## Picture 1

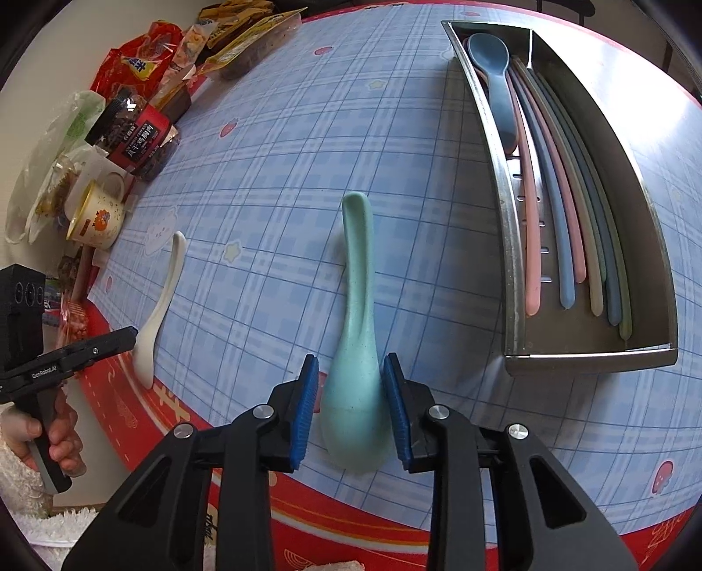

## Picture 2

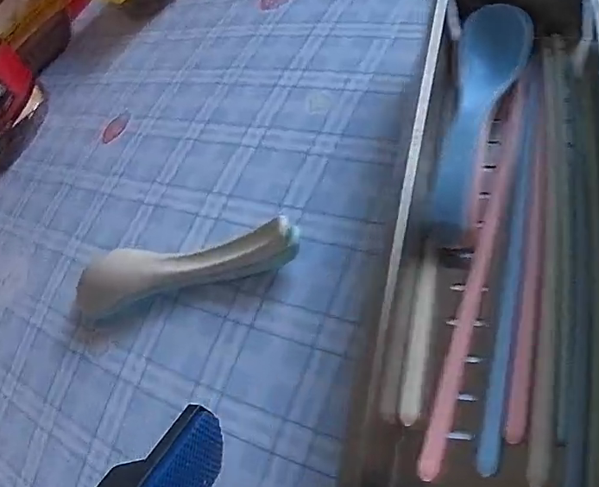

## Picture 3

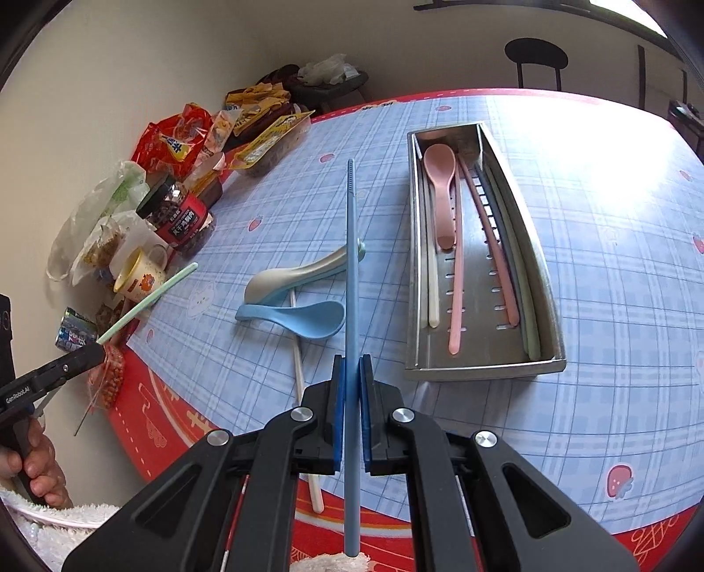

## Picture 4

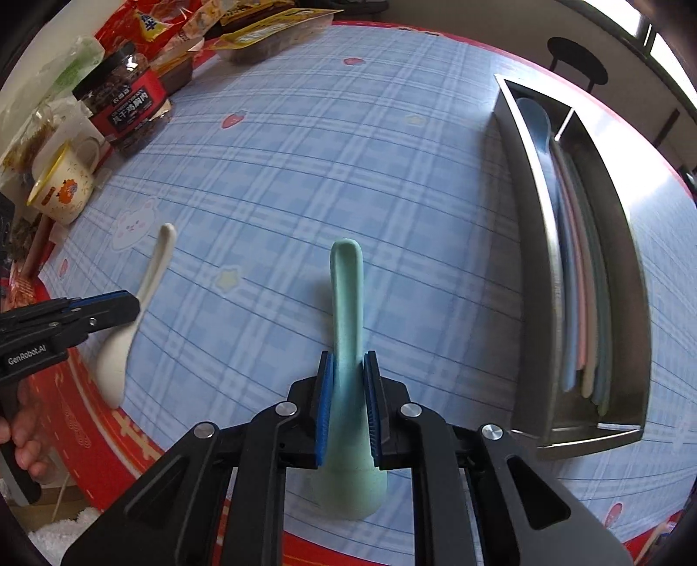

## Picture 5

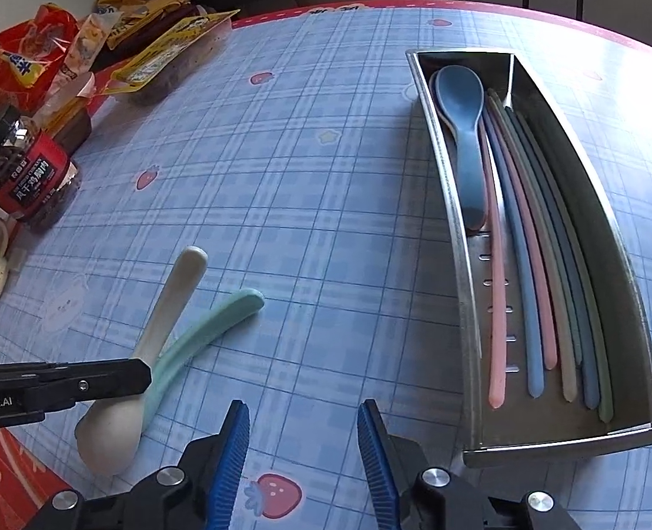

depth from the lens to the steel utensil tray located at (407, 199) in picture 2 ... 0.208 meters
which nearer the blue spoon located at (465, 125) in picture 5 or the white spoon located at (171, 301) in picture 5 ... The white spoon
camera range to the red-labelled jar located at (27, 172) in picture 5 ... 0.276 meters
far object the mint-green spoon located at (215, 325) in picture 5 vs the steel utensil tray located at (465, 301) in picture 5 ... The mint-green spoon
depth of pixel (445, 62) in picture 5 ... 0.251 meters
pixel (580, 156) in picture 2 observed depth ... 0.226 meters
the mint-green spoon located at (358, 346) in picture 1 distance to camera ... 0.128 meters
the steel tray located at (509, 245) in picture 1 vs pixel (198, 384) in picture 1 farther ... Pixel (198, 384) in picture 1
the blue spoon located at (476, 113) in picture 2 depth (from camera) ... 0.236 meters
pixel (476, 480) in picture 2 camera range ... 0.179 meters
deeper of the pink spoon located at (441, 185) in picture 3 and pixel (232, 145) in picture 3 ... Pixel (232, 145) in picture 3
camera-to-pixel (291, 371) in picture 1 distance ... 0.148 meters
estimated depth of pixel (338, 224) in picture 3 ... 0.308 meters
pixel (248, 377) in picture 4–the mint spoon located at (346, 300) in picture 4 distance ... 0.069 meters
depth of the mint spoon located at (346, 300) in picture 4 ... 0.136 meters
